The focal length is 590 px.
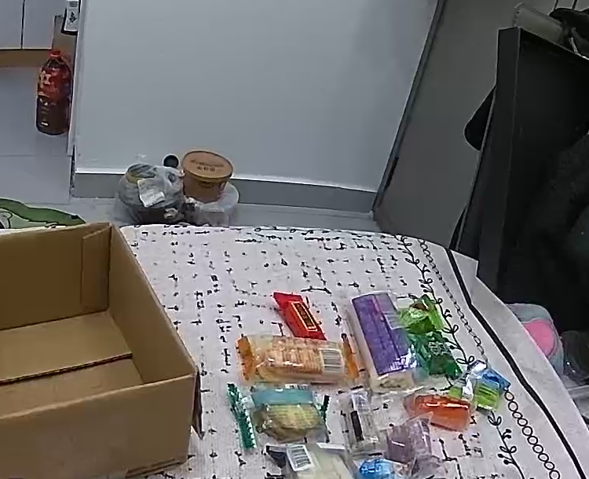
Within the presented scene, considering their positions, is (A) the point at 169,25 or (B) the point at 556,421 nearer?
(B) the point at 556,421

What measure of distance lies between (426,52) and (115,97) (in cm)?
86.3

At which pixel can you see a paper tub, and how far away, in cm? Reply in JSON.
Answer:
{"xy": [208, 174], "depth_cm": 148.0}

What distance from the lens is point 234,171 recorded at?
1.674 m

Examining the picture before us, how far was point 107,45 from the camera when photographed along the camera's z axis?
1372 mm

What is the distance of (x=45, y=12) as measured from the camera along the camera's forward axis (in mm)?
2294

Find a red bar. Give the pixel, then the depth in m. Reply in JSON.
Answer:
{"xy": [298, 315], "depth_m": 0.553}

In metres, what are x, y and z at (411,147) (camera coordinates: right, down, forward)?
(0.341, -0.274, 1.678)

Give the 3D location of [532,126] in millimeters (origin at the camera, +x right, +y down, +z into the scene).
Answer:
(269, -135, 617)

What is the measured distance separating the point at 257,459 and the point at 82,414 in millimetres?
161

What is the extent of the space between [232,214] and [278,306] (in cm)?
101.0

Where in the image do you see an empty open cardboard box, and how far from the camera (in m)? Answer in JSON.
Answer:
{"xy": [63, 362], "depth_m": 0.455}

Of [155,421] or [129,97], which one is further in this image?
[129,97]

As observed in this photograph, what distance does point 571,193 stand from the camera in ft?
1.932

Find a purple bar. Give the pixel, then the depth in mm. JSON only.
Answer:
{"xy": [381, 343], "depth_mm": 517}

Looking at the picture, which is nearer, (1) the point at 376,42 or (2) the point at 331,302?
(2) the point at 331,302

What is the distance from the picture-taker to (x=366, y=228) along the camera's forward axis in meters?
1.784

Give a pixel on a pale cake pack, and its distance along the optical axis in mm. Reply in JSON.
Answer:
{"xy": [320, 478], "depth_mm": 385}

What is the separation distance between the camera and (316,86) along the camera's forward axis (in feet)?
5.227

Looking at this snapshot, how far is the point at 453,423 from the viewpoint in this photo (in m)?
0.476

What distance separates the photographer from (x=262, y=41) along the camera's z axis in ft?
4.861

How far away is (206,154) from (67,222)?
40.7 centimetres

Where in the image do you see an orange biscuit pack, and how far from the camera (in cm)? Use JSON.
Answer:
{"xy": [296, 359], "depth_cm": 49.3}
